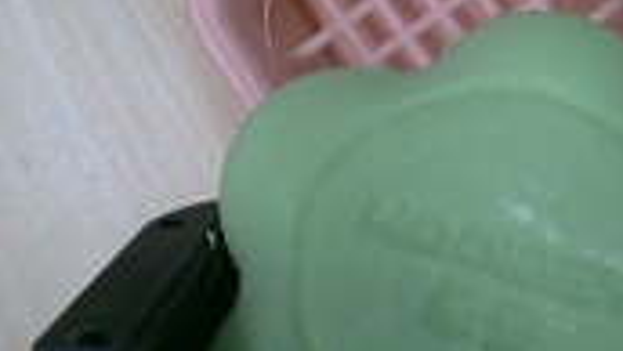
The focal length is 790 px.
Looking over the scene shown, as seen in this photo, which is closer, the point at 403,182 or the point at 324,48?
the point at 403,182

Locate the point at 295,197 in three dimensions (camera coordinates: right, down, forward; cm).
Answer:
(-0.1, 0.2, 7.1)

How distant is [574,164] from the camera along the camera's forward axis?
0.206ft

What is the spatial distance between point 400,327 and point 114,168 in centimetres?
13.6

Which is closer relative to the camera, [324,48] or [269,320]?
[269,320]

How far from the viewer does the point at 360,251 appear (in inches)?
2.64

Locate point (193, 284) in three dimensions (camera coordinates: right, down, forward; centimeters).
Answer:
(-1.1, 1.0, 7.6)

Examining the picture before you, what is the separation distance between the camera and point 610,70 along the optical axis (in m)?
0.066

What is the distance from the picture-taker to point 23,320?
7.60 inches

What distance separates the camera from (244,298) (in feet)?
0.242

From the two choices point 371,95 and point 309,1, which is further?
point 309,1

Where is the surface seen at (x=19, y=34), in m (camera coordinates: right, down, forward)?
(-0.067, -0.033, 0.196)

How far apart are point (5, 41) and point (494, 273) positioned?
0.163 metres

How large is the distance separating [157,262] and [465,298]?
3.2 centimetres

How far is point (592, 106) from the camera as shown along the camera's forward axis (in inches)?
2.53

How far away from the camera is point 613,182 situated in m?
0.062

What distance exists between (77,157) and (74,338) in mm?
130

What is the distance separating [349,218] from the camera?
68 millimetres

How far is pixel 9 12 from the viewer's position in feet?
0.645

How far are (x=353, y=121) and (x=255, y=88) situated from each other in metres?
0.082
